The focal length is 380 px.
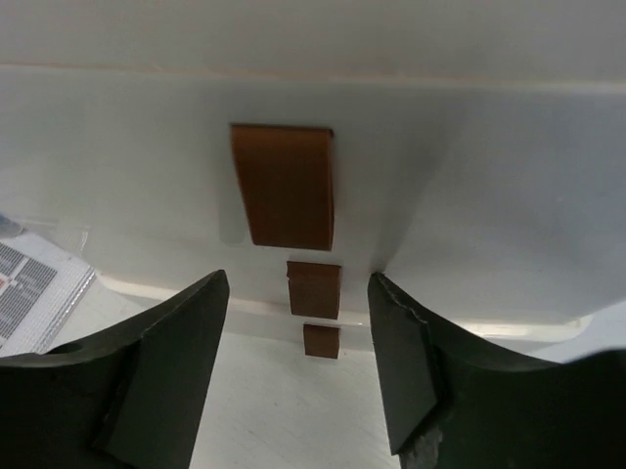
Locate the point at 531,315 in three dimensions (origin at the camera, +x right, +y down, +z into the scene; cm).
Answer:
(9.2, 3.2, 16.0)

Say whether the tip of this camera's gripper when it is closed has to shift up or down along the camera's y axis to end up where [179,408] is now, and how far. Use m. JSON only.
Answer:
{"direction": "down", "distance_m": 0.028}

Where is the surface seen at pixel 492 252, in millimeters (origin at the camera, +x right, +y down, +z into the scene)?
(54, 4, 114)

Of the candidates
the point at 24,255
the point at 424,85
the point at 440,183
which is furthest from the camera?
the point at 24,255

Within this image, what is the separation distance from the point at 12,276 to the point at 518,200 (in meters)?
0.36

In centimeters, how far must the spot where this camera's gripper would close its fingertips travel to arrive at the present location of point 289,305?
4.5

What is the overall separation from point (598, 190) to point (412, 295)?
8.3 cm

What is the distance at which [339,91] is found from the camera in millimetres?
69

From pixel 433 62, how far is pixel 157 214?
0.311 feet

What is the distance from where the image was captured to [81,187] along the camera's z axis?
115mm

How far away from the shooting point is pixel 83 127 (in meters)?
0.09

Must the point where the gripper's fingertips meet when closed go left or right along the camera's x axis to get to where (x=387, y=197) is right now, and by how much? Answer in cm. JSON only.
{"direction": "right", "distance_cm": 2.5}

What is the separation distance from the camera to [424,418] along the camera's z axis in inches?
3.20

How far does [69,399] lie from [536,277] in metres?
0.13

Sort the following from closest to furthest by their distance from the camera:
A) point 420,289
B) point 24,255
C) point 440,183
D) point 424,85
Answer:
point 424,85, point 440,183, point 420,289, point 24,255

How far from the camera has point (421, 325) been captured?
3.59 inches

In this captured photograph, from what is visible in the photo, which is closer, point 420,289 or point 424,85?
point 424,85

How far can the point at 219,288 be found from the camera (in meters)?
0.14

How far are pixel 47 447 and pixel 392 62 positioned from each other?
0.264ft

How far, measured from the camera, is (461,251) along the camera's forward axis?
117 mm

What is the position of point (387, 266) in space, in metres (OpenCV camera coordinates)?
(0.026, 0.009, 0.132)

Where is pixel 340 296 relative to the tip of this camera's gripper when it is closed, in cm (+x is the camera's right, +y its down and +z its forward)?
(1.8, 0.8, 1.8)

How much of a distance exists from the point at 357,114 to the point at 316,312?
114 mm

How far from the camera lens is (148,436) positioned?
82 mm

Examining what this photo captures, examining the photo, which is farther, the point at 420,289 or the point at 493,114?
the point at 420,289

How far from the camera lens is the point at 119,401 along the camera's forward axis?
0.07 metres
